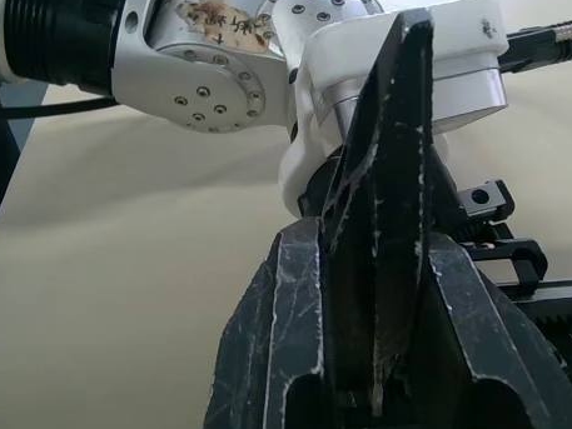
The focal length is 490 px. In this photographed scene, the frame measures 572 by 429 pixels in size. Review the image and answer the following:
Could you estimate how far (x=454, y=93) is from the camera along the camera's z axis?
0.386 ft

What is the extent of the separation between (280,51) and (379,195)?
0.146m

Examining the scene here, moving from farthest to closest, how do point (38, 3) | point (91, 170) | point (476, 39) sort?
point (91, 170), point (38, 3), point (476, 39)

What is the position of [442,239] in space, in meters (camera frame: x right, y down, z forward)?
(0.026, 0.004, 0.081)

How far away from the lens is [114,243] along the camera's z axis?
9.20 inches

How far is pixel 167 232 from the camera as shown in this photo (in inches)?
9.23

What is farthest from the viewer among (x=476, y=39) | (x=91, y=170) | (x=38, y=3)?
(x=91, y=170)

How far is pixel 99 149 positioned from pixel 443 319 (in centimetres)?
25.5

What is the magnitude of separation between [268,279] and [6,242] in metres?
0.214

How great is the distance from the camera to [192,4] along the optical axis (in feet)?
0.677

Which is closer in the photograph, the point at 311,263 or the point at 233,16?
the point at 311,263

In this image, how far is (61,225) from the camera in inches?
9.68

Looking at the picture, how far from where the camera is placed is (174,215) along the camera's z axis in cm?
24.1

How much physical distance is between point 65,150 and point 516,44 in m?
0.243

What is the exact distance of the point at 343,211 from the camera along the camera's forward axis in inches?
2.86

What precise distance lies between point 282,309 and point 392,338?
0.020 meters

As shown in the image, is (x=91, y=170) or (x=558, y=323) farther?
(x=91, y=170)

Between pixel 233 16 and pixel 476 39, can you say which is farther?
pixel 233 16

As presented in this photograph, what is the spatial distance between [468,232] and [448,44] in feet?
0.223

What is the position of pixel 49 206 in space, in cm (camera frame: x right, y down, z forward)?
(-11.8, -0.4, 25.6)

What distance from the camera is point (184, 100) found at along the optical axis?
216 mm

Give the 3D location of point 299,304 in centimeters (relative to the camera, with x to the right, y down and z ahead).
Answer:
(0.2, 1.2, 6.6)

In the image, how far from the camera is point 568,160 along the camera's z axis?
229 mm
